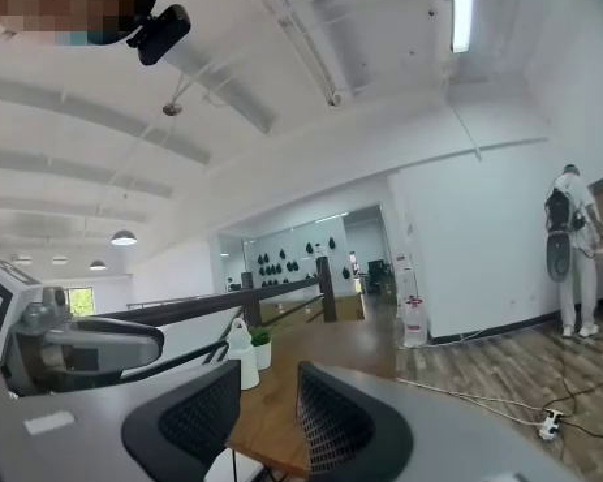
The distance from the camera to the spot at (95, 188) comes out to 8.7 feet.
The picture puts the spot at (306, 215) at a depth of 15.6 feet.
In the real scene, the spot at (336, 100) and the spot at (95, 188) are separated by 15.0 feet, point to point.
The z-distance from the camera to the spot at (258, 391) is 1.5 feet.
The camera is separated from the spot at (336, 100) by 8.5 feet.
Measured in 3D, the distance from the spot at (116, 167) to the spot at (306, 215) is 13.5 feet.
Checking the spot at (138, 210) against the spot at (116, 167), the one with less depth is the spot at (116, 167).
